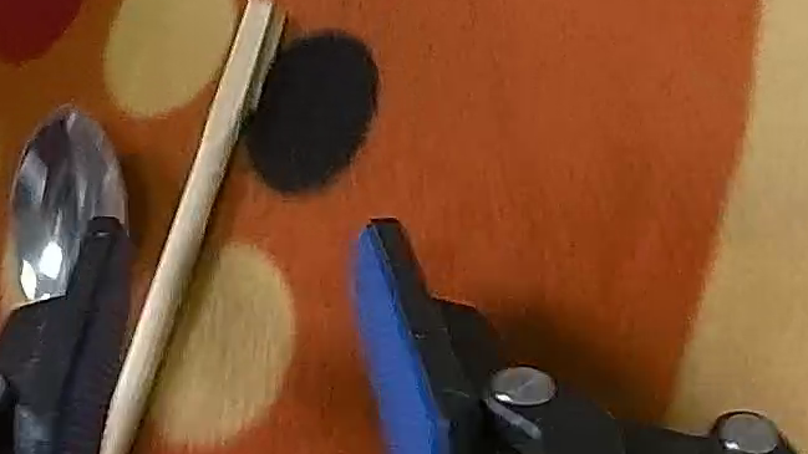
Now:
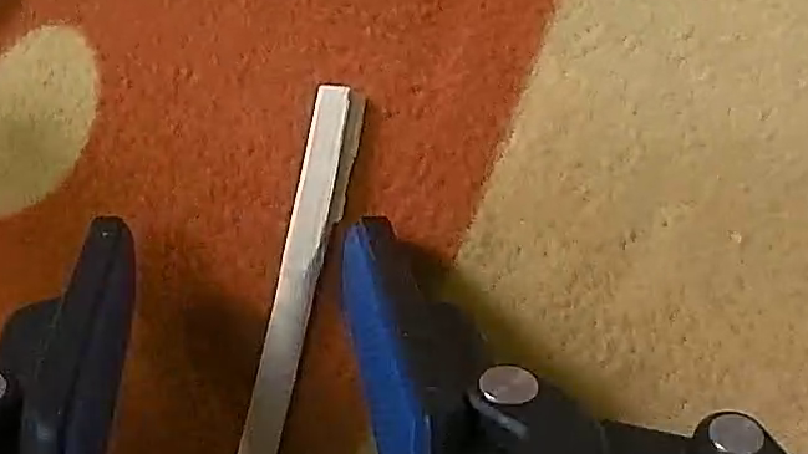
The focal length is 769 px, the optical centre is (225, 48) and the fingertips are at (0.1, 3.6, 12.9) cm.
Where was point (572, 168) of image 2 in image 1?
[753, 335]
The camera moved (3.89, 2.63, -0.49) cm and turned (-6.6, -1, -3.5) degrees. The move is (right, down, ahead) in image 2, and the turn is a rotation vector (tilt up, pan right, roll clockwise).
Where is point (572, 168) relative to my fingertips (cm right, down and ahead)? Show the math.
Match in image 1: (753, 335)
Lens distortion: too large to triangulate
Depth by eye ≈ 12.2 cm
Right of the camera ≈ 6.0 cm
Down from the camera ≈ 2.1 cm
Offset = (right, down, depth) − fingertips = (6.0, 2.1, 12.2) − (0.1, 3.6, 12.9) = (5.9, -1.5, -0.7) cm
Between the fingers? no
